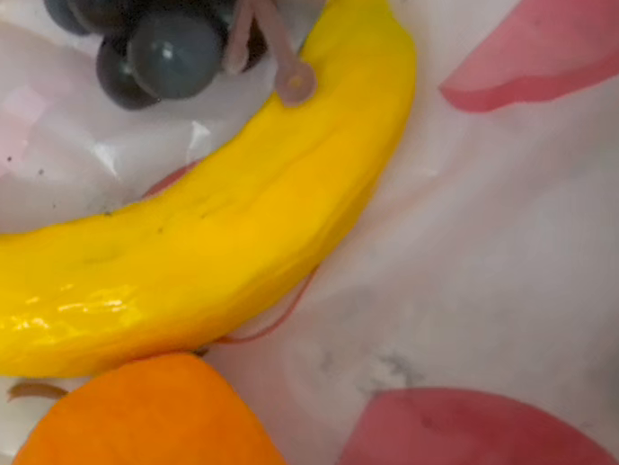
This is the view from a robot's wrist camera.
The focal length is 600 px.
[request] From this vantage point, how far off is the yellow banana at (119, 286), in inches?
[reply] 4.2 in
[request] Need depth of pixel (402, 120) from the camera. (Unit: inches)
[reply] 5.1 in
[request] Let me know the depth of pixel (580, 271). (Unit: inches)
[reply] 5.5 in
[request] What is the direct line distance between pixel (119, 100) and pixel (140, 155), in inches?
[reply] 0.5 in
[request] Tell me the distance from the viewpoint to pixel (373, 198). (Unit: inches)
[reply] 5.6 in
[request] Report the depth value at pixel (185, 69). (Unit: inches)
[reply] 4.7 in
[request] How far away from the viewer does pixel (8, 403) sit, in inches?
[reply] 5.2 in
